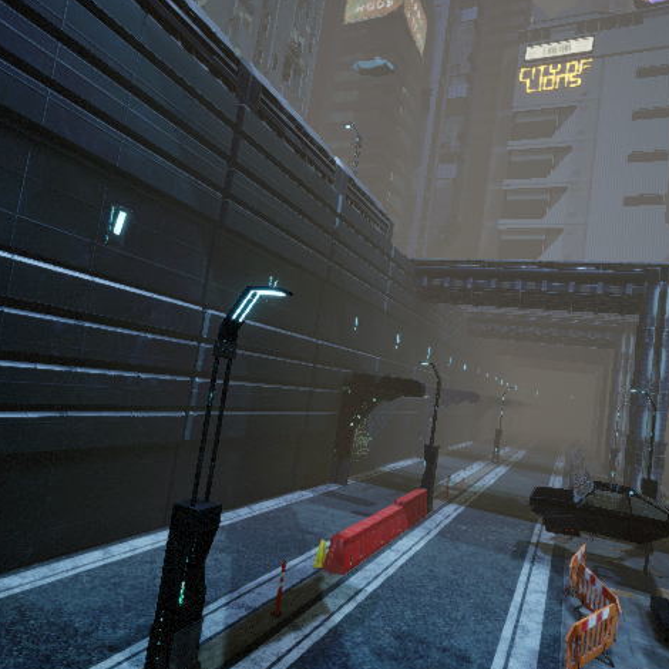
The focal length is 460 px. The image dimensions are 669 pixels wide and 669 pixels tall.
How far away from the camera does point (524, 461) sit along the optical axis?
34918 millimetres

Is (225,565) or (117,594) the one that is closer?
(117,594)

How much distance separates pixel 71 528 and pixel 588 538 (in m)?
16.2

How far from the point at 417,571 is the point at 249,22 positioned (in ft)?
122

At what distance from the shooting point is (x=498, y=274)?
960 inches

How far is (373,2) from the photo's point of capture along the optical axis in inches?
2394

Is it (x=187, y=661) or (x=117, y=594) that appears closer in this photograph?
(x=187, y=661)

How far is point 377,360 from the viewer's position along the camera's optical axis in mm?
23350

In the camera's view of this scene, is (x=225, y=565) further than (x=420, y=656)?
Yes

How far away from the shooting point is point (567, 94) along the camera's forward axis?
207ft

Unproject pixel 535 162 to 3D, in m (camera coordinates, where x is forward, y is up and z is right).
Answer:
(64.33, 24.94, 29.56)

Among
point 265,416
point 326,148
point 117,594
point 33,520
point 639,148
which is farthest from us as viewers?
point 639,148

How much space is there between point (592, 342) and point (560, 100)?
4597 centimetres

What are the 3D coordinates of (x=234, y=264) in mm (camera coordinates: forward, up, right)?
(13966, 2068, -2879)

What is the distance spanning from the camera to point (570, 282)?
22588 mm

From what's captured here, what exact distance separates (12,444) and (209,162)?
26.0 ft

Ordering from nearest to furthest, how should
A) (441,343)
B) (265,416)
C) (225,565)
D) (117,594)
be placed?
(117,594) → (225,565) → (265,416) → (441,343)

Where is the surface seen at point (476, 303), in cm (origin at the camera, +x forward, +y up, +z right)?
(2683, 183, 866)

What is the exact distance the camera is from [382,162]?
58.4 metres

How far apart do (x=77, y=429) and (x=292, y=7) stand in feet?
130

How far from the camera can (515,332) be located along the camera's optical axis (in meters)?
37.9

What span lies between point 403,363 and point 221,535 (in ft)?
57.3

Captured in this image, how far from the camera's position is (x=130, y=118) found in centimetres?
1056
